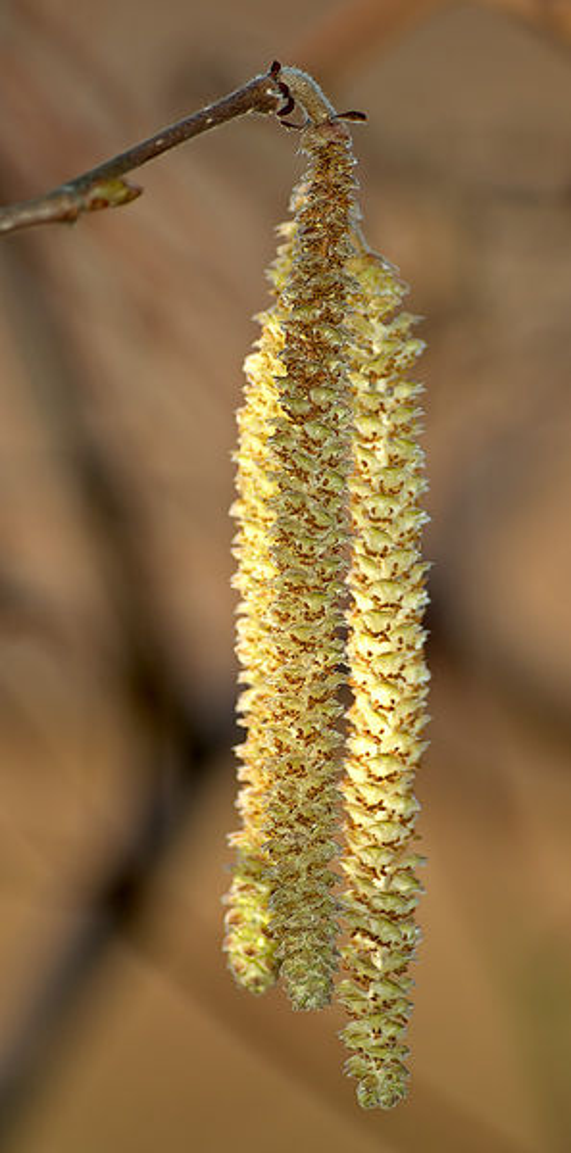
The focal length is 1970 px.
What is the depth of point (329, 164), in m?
0.120
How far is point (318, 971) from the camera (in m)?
0.130
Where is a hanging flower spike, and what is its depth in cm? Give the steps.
Location: (312, 573)
Edges: (297, 1004), (327, 120)
Apparent span = √((327 - 297)² + (1004 - 120)²) = 885 px
Actual span ≈ 5.6 cm
Depth = focal length · actual span / apparent span = 1970 · 5.6 / 885 = 12.5 cm
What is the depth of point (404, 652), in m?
0.129
